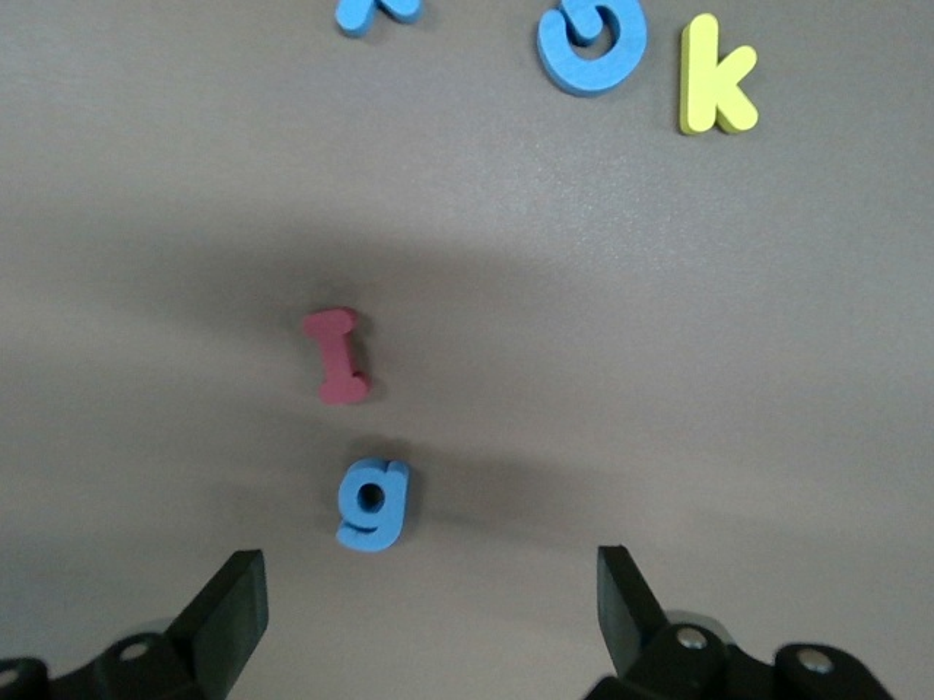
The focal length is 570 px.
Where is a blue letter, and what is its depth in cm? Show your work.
Location: (578, 76)
Opposite edges: (539, 48), (645, 48)
Span in the image = 645 - 539 = 106 px
True span ≈ 3.3 cm
Distance = focal length · true span / span in the image = 570 · 3.3 / 106 = 17.7 cm
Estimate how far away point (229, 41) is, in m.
0.175
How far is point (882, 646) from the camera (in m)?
0.222
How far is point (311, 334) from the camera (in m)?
0.187
